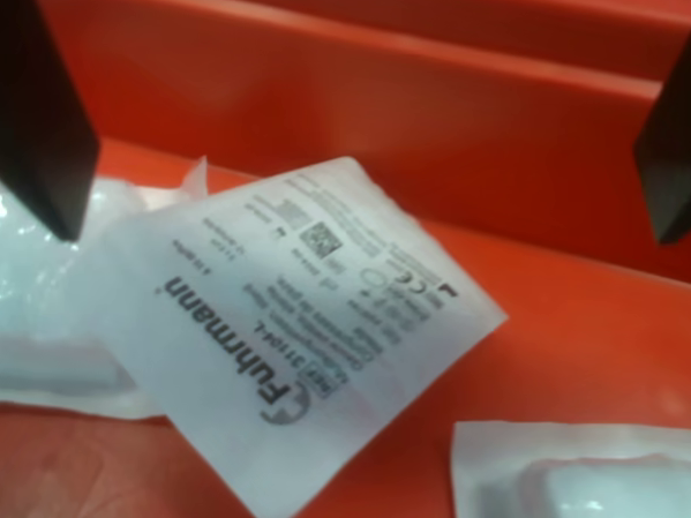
<question>Now find how far the printed white bandage at (290,328) is from point (178,297). Answer in a sentence.</question>
<answer>Measured in 3D, the distance from point (178,297) to the printed white bandage at (290,328) is 0.024 meters.</answer>
<question>Now find how far point (466,83) is from point (160,381). Answer in a sentence.</question>
<answer>Measured in 3D, the distance from point (160,381) to point (466,83) is 0.094 meters.</answer>
<question>Now find how far point (633,435) is from point (256,107). Answer in a sentence.</question>
<answer>Measured in 3D, the distance from point (256,107) to point (633,435) is 0.126 meters.</answer>
<question>Now find how far point (575,496) is from point (245,268). Answer in a sentence.</question>
<answer>Measured in 3D, the distance from point (245,268) to point (575,496) is 0.082 meters.</answer>
<question>How far from the camera would you say point (256,107) is? Answer in a sentence.</question>
<answer>The camera sees point (256,107) at a depth of 0.192 meters.</answer>
<question>Please determine whether point (633,435) is closer to the camera than point (160,381).</question>
<answer>No</answer>
<question>Which one's further back, point (575,496) or point (466,83)? Answer in a sentence.</question>
<answer>Of point (575,496) and point (466,83), the camera is farther from point (466,83).</answer>
<question>What's the camera's distance to the printed white bandage at (290,328)? Answer in a sentence.</question>
<answer>The scene depth at the printed white bandage at (290,328) is 0.149 meters.</answer>
